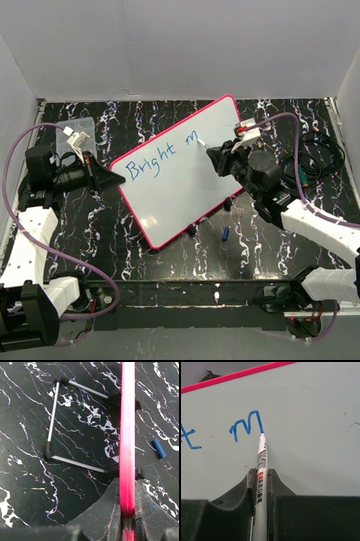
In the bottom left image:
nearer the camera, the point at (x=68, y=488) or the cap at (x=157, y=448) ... The point at (x=68, y=488).
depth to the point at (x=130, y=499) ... 9.5 cm.
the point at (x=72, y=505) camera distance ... 36.1 cm.
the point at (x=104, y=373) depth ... 49.5 cm.
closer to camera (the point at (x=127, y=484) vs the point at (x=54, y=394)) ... The point at (x=127, y=484).
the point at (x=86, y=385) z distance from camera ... 46.0 cm.
